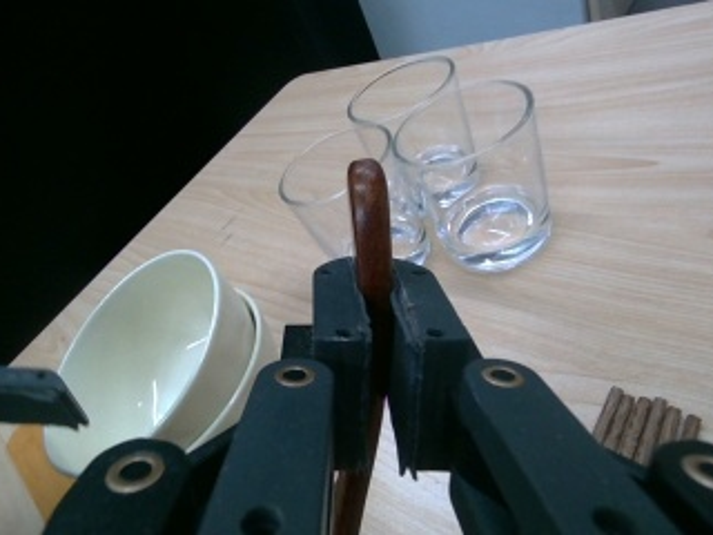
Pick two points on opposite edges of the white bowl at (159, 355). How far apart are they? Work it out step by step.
Actual size ≈ 11.2 cm
Edges: (55, 465), (231, 288)
Size in the image = sqrt((231 - 55)^2 + (465 - 288)^2) = 250 px
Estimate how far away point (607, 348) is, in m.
0.220
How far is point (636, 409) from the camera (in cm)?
19.5
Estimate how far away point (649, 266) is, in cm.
23.8
